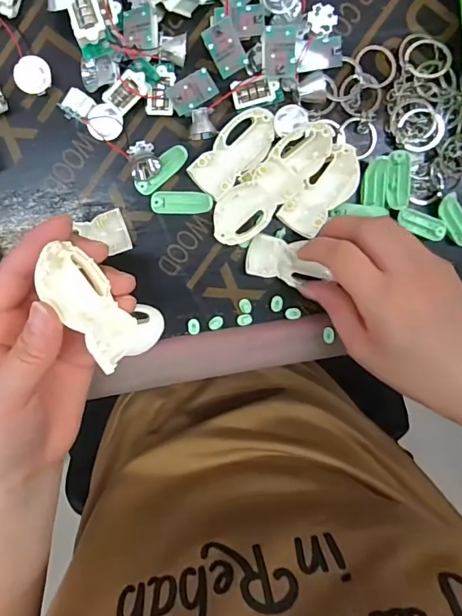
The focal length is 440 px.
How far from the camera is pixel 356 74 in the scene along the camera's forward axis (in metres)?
0.305

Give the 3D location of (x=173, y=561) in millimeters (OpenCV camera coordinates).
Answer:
(-36, 139, 271)

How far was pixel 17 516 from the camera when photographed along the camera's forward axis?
0.795 ft

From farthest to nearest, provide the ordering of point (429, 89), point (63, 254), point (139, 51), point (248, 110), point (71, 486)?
point (71, 486)
point (429, 89)
point (248, 110)
point (139, 51)
point (63, 254)

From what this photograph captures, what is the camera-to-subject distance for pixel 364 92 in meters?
0.310

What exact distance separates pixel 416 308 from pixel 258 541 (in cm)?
15.7

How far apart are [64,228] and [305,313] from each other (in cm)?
19.3

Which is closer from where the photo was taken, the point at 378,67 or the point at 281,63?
the point at 281,63

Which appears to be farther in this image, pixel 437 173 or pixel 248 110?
pixel 437 173

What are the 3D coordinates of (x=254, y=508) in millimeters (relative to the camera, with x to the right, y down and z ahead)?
(10, 119, 301)

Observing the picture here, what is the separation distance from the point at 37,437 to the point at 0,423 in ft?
0.088

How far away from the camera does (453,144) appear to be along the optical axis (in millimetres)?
326

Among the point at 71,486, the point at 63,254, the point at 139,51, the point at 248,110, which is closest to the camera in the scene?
the point at 63,254

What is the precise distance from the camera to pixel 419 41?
0.311 metres

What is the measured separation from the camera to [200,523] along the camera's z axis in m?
0.294

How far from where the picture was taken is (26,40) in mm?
258

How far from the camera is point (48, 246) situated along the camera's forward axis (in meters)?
0.203

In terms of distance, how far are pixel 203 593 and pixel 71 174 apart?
0.257 meters

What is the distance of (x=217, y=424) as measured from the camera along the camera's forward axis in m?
0.383

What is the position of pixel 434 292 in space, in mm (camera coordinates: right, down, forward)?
(112, -13, 277)

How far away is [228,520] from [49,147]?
266 millimetres

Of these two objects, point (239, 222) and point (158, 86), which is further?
point (239, 222)

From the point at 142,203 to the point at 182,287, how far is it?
0.067m
